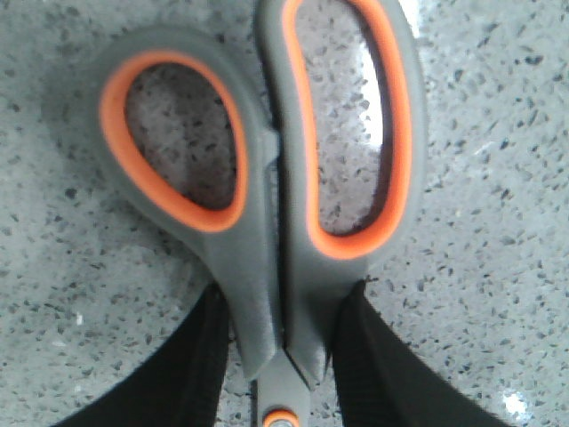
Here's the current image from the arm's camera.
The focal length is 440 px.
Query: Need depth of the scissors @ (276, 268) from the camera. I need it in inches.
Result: 4.4
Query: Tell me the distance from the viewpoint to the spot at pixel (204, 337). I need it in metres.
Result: 0.087
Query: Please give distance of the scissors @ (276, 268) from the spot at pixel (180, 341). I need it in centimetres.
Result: 3.3
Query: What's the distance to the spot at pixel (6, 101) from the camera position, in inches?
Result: 4.3
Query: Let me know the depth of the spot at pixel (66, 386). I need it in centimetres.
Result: 13.4
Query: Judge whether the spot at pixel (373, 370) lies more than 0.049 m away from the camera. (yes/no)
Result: Yes
